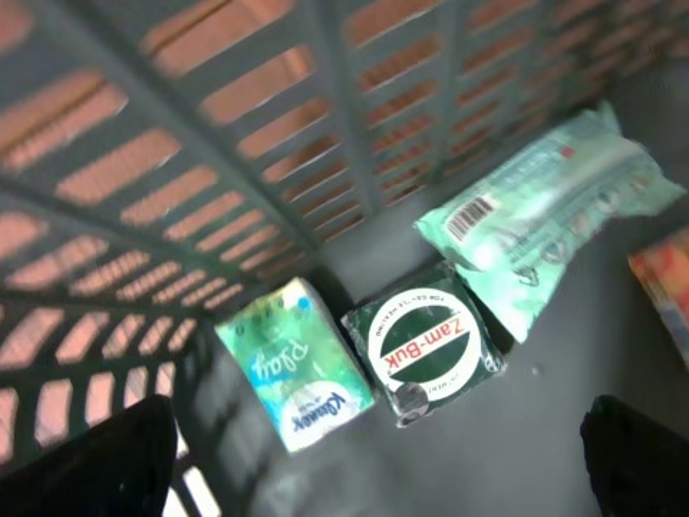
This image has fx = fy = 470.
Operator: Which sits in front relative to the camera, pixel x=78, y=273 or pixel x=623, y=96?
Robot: pixel x=78, y=273
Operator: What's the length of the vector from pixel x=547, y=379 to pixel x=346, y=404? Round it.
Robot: roughly 11 centimeters
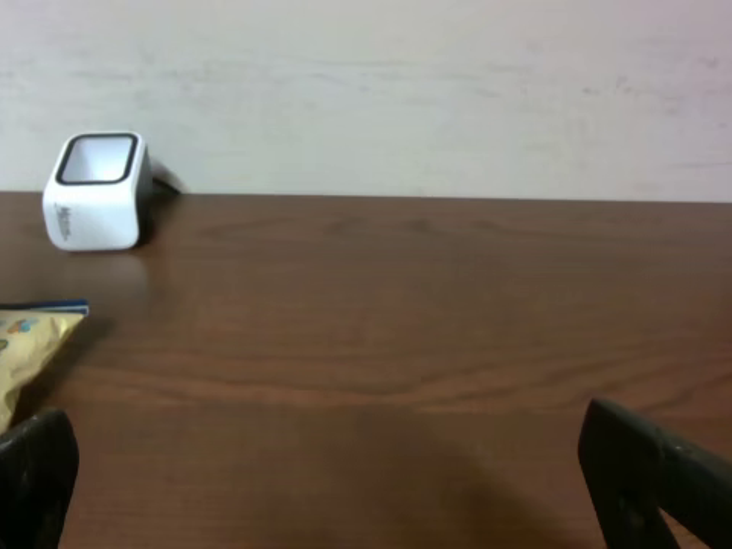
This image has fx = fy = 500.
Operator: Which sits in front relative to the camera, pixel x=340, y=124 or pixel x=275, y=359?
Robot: pixel x=275, y=359
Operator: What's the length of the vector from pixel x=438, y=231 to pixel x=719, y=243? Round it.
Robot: roughly 28 centimeters
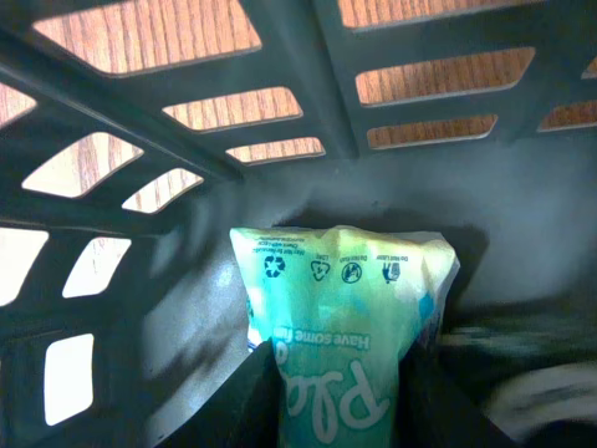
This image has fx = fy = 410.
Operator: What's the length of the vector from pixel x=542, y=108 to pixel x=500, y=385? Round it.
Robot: roughly 6 centimeters
